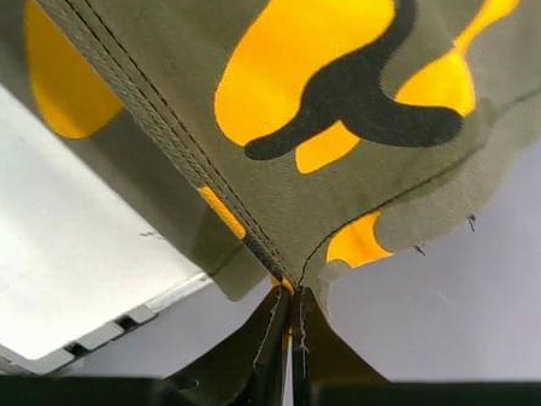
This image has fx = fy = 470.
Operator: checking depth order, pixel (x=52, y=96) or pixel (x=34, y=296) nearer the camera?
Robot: Pixel (x=52, y=96).
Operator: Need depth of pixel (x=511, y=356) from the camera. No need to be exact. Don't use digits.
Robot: Eighteen centimetres.
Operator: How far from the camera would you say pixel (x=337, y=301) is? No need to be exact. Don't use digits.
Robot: Twenty-two centimetres.
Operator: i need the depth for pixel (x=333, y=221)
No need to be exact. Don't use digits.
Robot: Seventeen centimetres.
